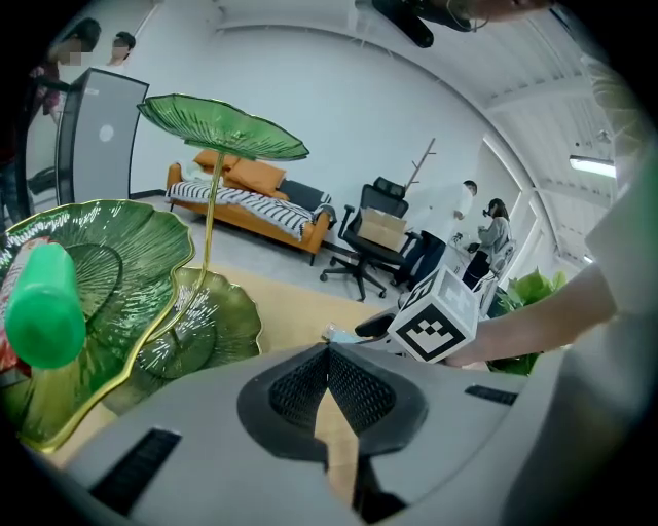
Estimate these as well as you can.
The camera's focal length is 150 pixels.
Which has the lower depth value, the spot at (388, 171) or the gold stem @ (211, 221)? Tell me briefly.
It's the gold stem @ (211, 221).
How far does the spot at (182, 279) lie from the point of view of this shot? In inches, please. Tell me briefly.
8.4 inches, roughly.
camera to the spot at (352, 282) distance pls
In inches, please. Tell me briefly.
About 58.9 inches.
Please compute the straight-line distance between the gold stem @ (211, 221) and the spot at (363, 327). In inches, please. Tell me briefly.
Roughly 11.4 inches.
Is the spot at (288, 225) less than 100 inches away from where the picture was taken? True or false?
True.
Determine whether the spot at (363, 327) is positioned farther from the camera than the spot at (468, 197). True or false?
False.
How far are the spot at (182, 279) and the spot at (288, 225) from each other? In inches, please. Tell me briefly.
Roughly 41.8 inches.
